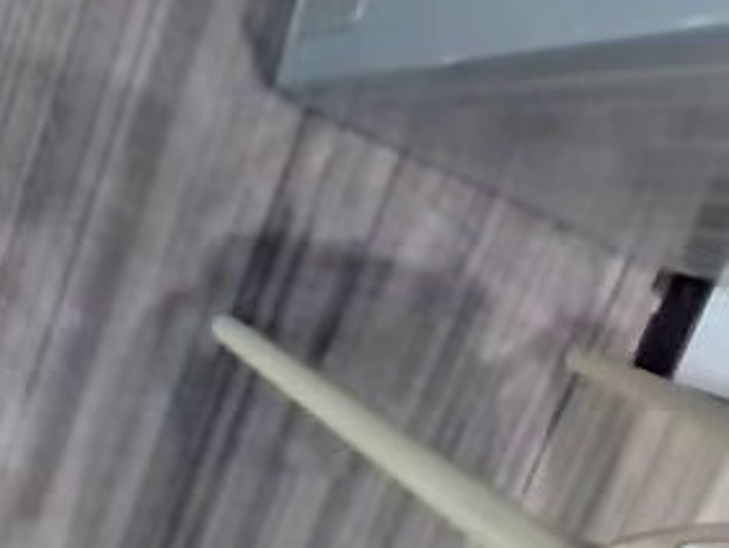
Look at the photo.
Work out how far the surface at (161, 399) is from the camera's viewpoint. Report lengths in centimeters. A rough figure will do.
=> Roughly 74 centimeters.
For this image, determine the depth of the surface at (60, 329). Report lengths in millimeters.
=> Maybe 684 millimeters.
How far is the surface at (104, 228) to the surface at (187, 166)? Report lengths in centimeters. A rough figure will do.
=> Close to 9 centimeters.
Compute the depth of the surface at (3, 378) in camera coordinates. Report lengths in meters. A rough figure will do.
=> Roughly 0.67 meters.
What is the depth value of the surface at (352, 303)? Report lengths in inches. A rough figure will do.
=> Roughly 32 inches.
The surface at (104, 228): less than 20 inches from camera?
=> Nope.
